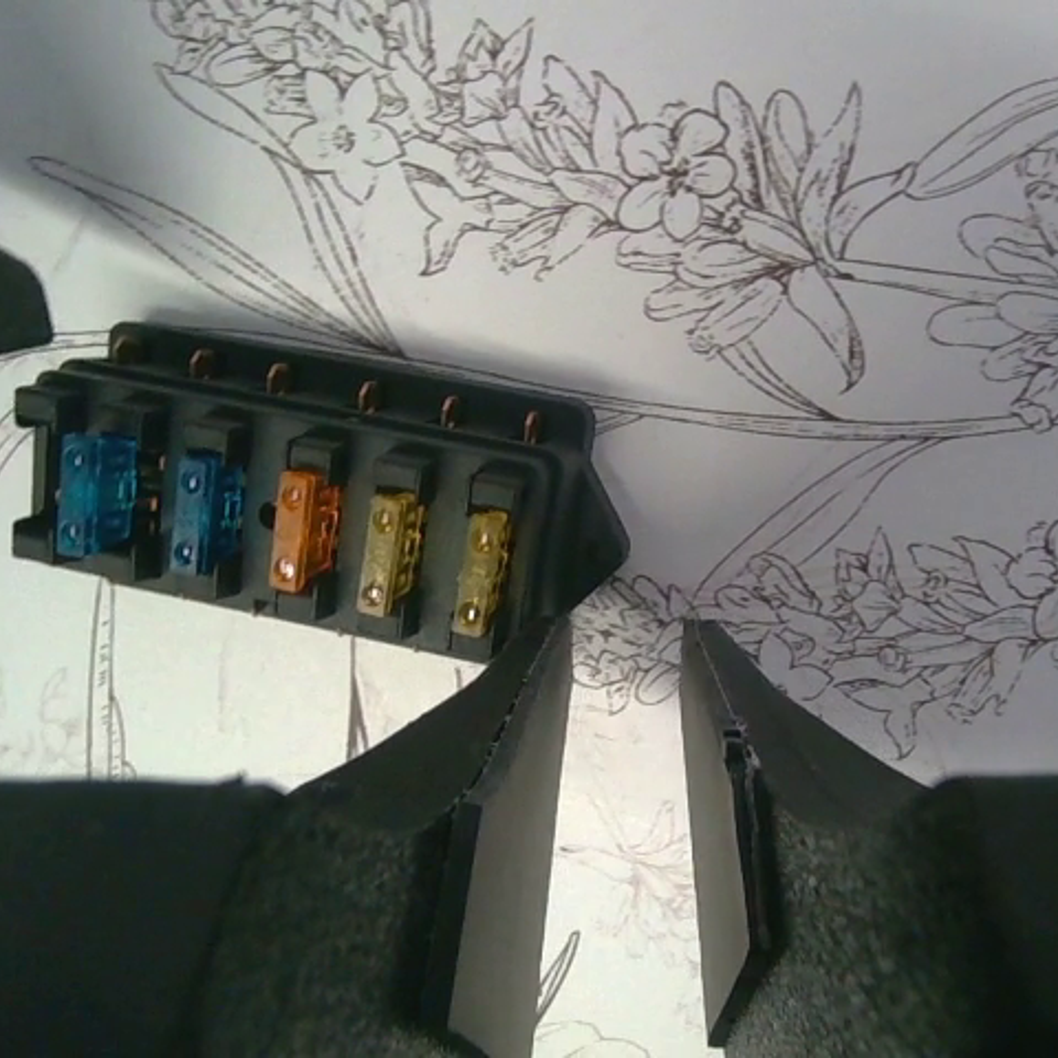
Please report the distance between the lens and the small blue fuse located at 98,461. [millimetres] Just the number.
150
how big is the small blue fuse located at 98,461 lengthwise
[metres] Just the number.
0.021
